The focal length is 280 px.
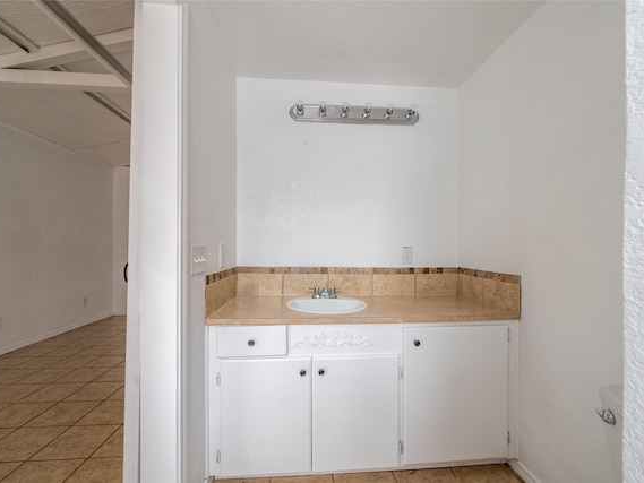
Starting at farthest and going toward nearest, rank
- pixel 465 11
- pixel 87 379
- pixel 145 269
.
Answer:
pixel 87 379, pixel 465 11, pixel 145 269

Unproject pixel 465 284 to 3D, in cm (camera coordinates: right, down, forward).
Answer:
(99, 30, 191)

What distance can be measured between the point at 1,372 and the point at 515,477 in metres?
4.00

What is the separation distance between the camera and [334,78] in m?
1.95

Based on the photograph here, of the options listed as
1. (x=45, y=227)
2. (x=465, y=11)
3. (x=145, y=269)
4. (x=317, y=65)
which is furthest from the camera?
(x=45, y=227)

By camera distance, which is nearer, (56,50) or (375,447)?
(375,447)

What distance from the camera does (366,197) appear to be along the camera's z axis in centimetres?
201

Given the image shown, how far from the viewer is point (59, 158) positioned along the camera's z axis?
143 inches

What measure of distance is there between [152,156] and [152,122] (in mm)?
127

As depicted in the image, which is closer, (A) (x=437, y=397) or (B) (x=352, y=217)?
(A) (x=437, y=397)

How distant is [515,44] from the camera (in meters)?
1.49

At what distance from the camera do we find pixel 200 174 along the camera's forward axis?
130 cm

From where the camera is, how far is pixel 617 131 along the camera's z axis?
3.25 feet

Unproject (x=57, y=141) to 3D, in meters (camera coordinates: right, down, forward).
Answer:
(-3.20, -1.21, 3.50)

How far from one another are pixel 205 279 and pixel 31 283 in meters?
3.34

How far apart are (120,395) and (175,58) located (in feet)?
7.80

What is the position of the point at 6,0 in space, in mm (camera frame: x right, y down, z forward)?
(-1637, -1252, 1508)

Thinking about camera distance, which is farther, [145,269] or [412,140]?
[412,140]

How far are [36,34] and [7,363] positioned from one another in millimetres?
2899

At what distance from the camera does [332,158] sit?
199 centimetres

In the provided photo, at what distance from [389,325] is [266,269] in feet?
3.01

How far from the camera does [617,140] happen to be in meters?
0.99

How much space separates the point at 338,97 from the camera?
6.56 ft
